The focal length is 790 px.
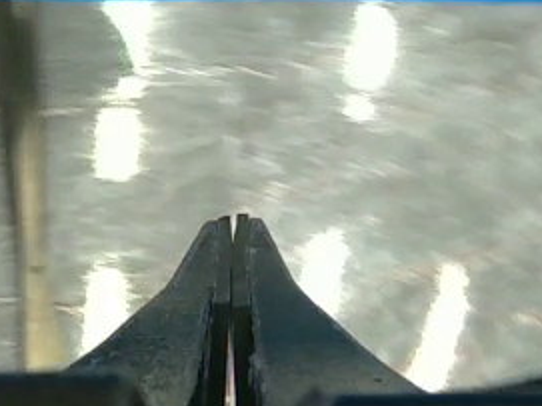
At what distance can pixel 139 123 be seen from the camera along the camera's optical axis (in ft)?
0.581

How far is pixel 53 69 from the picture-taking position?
161 millimetres

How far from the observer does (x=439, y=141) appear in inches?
8.68

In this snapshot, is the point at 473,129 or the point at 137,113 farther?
the point at 473,129

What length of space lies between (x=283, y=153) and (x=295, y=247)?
0.032 meters

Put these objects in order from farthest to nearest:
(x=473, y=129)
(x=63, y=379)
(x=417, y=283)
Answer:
1. (x=417, y=283)
2. (x=473, y=129)
3. (x=63, y=379)

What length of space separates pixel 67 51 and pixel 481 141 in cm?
12.4

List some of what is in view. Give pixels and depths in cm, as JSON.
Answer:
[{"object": "utensil", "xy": [33, 221], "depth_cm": 17.9}]

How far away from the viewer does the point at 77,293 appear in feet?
0.642

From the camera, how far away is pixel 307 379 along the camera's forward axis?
0.080m

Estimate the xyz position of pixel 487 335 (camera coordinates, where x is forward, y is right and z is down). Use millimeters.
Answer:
(281, 75, 46)

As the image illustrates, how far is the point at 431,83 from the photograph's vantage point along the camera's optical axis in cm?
20.8

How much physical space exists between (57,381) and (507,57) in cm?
20.0

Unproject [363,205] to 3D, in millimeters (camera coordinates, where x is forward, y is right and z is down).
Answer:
(221, 25, 0)

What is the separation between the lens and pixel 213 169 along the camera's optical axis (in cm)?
19.3

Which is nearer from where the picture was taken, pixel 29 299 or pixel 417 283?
pixel 29 299

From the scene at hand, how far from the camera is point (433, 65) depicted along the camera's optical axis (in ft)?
0.671

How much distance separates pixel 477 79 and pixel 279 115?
0.196 feet
